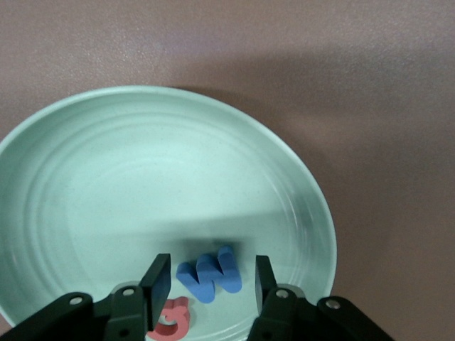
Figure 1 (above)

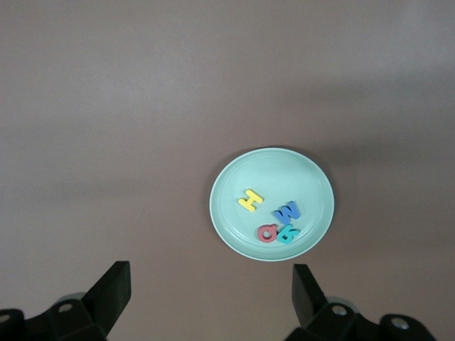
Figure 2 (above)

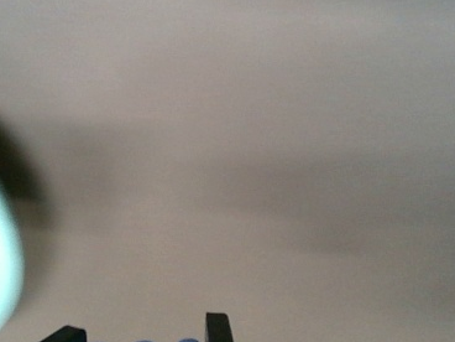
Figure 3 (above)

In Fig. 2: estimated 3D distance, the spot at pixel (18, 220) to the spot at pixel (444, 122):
75cm.
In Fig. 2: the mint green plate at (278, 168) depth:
45cm.
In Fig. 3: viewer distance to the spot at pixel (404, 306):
30cm.
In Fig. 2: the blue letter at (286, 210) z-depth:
46cm.
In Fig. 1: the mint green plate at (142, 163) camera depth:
16cm.
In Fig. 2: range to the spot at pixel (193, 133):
45cm.
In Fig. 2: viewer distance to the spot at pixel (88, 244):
52cm.
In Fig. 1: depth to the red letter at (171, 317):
19cm.
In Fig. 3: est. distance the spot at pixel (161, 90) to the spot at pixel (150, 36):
3cm.
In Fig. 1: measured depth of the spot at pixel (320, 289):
16cm.
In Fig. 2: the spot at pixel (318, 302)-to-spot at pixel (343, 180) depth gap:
34cm.
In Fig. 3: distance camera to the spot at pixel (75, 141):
25cm.
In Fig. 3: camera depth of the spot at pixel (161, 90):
23cm.
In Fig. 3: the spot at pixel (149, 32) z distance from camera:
22cm.
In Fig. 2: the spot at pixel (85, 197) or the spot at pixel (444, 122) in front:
The spot at pixel (444, 122).
